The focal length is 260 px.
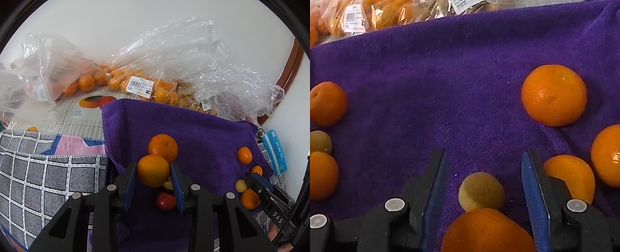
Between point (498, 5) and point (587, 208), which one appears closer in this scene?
point (587, 208)

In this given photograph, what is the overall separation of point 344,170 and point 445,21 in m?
0.148

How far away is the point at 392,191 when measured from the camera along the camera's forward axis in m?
0.163

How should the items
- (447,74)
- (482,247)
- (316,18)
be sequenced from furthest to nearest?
1. (316,18)
2. (447,74)
3. (482,247)

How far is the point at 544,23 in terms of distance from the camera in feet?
0.625

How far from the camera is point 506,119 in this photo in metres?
0.171

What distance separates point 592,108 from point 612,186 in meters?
0.057

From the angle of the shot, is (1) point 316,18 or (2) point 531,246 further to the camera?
(1) point 316,18

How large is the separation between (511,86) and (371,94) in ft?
0.415

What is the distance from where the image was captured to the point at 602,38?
0.166 metres

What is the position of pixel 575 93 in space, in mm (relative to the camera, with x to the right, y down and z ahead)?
(62, -17, 138)

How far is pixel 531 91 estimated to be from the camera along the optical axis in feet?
0.485

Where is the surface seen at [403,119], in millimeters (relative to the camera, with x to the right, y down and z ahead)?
(-47, -4, 198)

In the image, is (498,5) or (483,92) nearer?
(483,92)

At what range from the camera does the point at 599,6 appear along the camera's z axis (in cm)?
17.0

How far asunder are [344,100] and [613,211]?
21.7 centimetres

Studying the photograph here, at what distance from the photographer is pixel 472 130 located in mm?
174

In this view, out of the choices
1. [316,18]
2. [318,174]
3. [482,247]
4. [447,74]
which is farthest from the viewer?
[316,18]

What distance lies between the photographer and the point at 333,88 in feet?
0.677

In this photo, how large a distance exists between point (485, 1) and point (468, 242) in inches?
8.27

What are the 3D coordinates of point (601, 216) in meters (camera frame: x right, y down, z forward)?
(0.042, 0.030, 0.070)

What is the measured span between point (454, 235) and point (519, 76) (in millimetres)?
127

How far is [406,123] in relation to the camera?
19.5 centimetres
